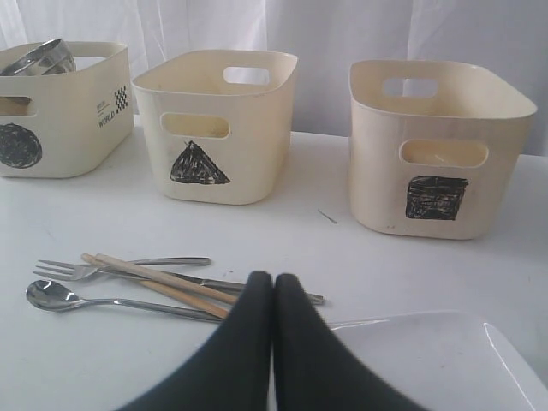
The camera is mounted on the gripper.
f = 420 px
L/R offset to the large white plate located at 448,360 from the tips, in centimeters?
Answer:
Right 13.5 centimeters
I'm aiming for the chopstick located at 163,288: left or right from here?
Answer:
Left
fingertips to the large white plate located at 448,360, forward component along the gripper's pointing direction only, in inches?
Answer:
6.0 inches
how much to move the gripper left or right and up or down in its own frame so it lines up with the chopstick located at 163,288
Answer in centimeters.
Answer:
Left 9.8 centimeters / down 15.1 centimeters
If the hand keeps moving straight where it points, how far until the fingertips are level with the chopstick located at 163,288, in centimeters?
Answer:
23.2 centimeters
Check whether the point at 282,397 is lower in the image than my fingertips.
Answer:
Yes
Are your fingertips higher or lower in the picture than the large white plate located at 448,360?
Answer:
Higher
